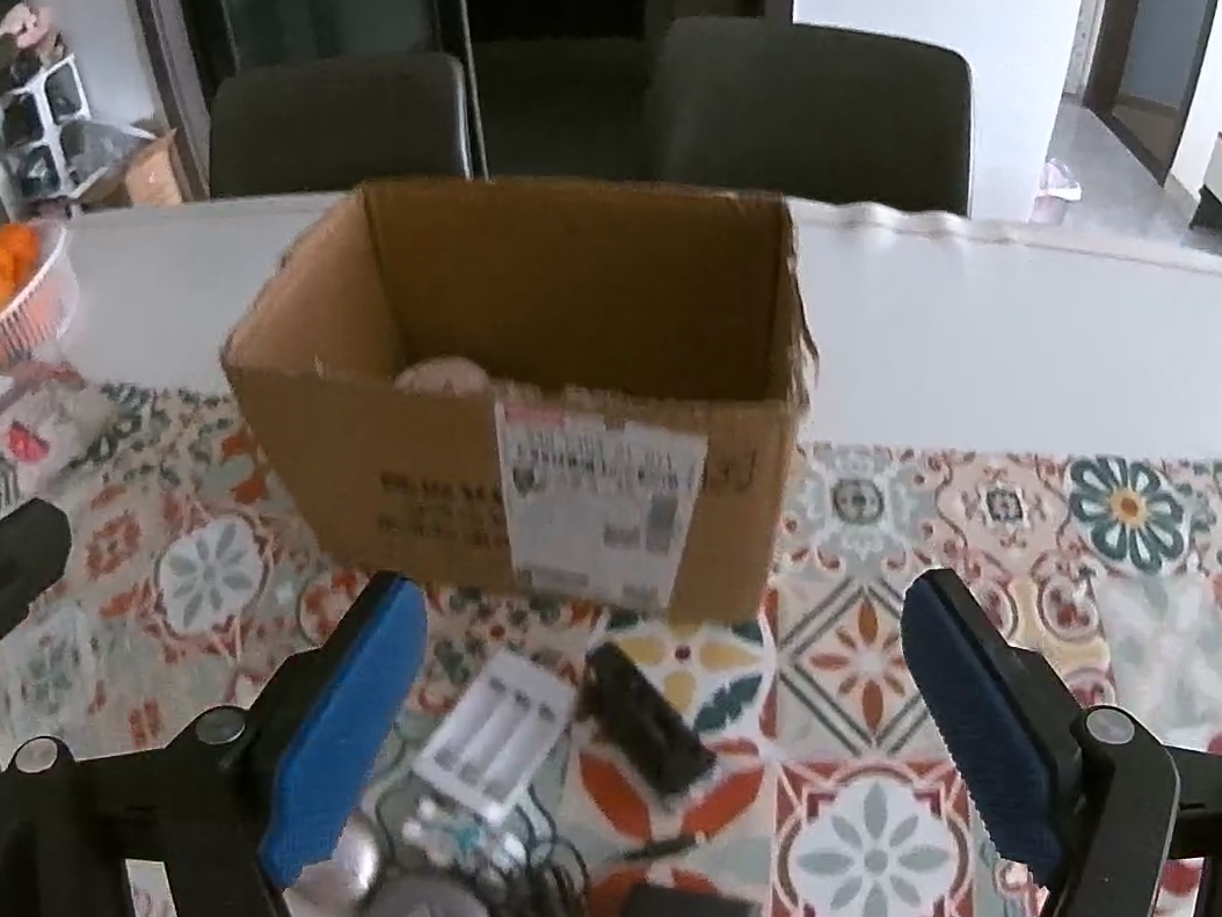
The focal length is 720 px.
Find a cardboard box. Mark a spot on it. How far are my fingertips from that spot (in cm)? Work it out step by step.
Where the fingertips would meet: at (668, 585), depth: about 12.9 cm
Cardboard box: at (655, 304), depth: about 38.2 cm
Ahead = object depth - fingertip depth = 38.2 - 12.9 = 25.3 cm
Right of the fingertips: about -0.5 cm
Down from the fingertips: about -8.1 cm
Total distance = sqrt(ahead^2 + right^2 + down^2) = sqrt(25.3^2 + (-0.5)^2 + (-8.1)^2) = 26.6 cm
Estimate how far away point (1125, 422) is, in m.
0.431
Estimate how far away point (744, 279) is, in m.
0.363
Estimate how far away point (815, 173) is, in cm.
77.4
